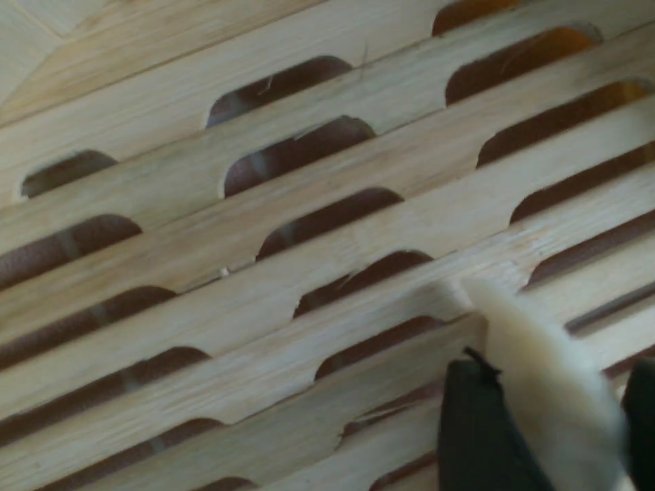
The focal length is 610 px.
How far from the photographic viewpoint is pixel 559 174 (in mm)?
137

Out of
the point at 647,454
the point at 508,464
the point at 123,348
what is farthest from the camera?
the point at 123,348

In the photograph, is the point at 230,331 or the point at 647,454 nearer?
the point at 647,454

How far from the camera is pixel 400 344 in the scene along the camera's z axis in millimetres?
132

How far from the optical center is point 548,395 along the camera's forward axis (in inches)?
4.83

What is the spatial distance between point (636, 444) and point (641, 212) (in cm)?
5.5

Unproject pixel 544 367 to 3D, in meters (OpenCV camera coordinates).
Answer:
(0.044, 0.024, 0.124)

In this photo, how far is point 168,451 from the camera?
126mm

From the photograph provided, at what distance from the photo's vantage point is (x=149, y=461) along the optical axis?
0.125 meters

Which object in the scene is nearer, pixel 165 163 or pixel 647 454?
pixel 647 454

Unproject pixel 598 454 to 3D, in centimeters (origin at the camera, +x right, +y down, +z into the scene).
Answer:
(5.1, 4.0, 11.8)

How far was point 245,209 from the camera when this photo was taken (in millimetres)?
131

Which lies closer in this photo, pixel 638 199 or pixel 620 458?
pixel 620 458

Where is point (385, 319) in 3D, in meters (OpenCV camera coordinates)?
(0.012, 0.016, 0.132)

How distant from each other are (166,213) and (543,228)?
82mm

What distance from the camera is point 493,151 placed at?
139 mm

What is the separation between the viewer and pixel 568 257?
0.139 m

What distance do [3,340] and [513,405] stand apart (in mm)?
105

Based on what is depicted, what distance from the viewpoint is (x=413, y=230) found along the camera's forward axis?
0.439ft

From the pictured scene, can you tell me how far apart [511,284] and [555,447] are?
0.034 m

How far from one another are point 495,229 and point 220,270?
60mm

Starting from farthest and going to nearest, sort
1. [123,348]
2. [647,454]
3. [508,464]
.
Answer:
[123,348]
[647,454]
[508,464]
